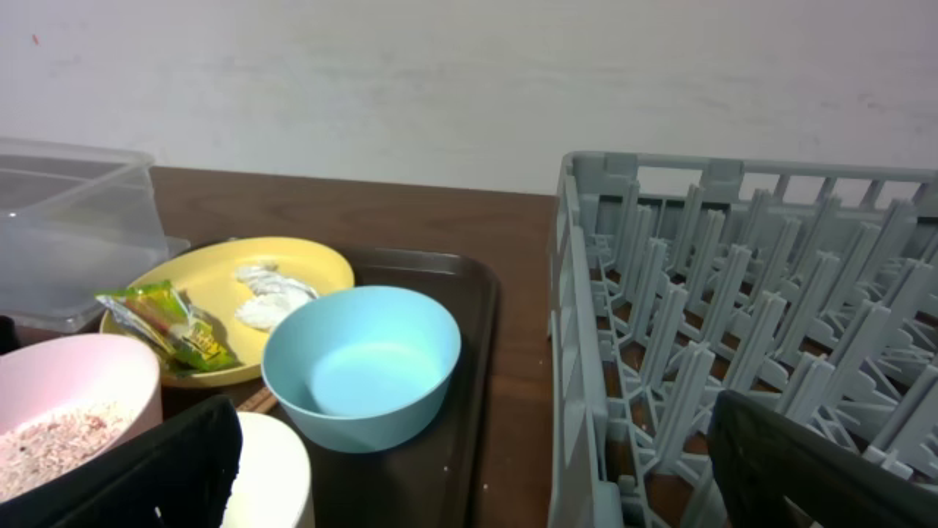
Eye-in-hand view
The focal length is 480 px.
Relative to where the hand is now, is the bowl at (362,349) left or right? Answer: left
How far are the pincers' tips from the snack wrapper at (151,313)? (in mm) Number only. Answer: 357
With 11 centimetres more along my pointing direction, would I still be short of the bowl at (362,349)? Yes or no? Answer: Yes.
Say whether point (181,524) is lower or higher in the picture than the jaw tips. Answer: Lower.
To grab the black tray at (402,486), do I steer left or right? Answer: left
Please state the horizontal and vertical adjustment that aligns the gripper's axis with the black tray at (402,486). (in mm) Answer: left by 35; down by 148
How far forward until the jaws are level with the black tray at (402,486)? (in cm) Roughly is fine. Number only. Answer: 11
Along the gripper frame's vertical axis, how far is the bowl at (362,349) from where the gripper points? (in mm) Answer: down by 127
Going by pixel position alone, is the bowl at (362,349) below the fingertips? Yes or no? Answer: No.
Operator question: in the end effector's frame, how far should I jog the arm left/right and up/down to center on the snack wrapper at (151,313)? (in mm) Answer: left by 240; down by 114
